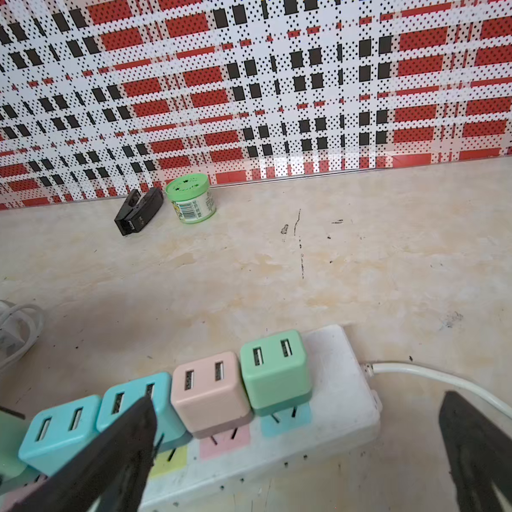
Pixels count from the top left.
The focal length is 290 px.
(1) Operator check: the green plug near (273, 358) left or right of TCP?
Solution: left
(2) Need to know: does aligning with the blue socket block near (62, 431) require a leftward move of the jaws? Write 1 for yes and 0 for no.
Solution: 1
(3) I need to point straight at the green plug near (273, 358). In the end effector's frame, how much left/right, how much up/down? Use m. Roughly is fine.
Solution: left by 0.01, then down by 0.05
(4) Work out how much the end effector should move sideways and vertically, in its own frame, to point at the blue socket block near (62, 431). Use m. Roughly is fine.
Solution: left by 0.13, then down by 0.07
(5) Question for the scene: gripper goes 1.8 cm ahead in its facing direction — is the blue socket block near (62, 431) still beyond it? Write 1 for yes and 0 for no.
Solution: 1
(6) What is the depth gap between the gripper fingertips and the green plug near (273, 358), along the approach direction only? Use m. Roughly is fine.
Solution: 0.07
